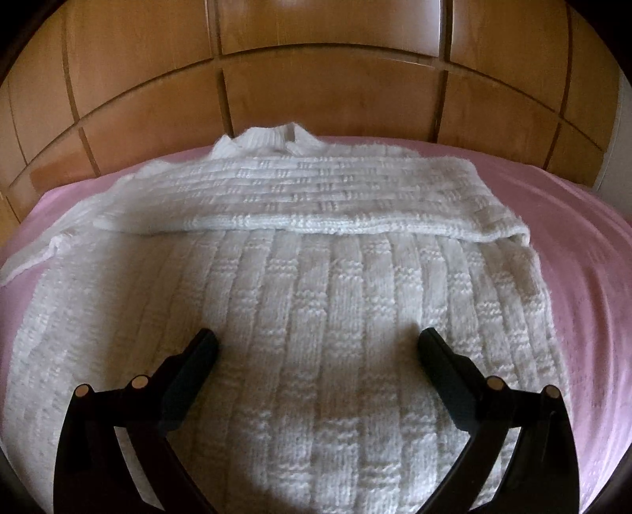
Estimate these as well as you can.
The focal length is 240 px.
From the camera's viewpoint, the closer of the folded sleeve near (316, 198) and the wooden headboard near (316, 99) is the folded sleeve.
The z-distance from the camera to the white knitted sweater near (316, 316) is 12.0 centimetres.
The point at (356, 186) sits 18.6 centimetres from the camera.
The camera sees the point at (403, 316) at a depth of 11.9 centimetres.
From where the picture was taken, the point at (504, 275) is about 12.9 centimetres away.
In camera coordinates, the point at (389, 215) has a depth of 15.5 centimetres.
